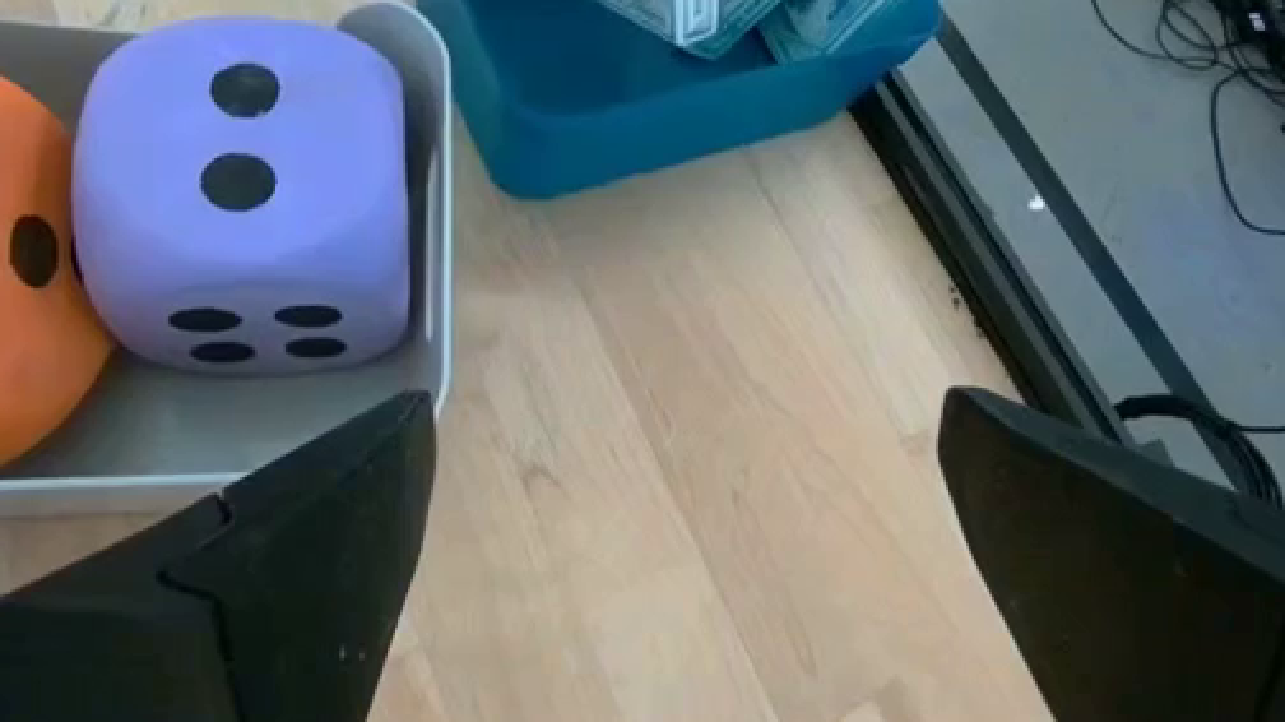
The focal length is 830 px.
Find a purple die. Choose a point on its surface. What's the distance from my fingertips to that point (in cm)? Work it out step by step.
Where the fingertips would meet: at (686, 422), depth ≈ 10.9 cm
Purple die: at (246, 200), depth ≈ 20.1 cm
Ahead = object depth − fingertip depth = 20.1 − 10.9 = 9.2 cm
Right of the fingertips ≈ -9.8 cm
Down from the fingertips ≈ -3.8 cm
Total distance = √(ahead² + right² + down²) = √(9.2² + (-9.8)² + (-3.8)²) = 14.0 cm
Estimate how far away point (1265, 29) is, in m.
1.924
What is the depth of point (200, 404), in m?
0.255
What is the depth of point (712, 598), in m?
0.272
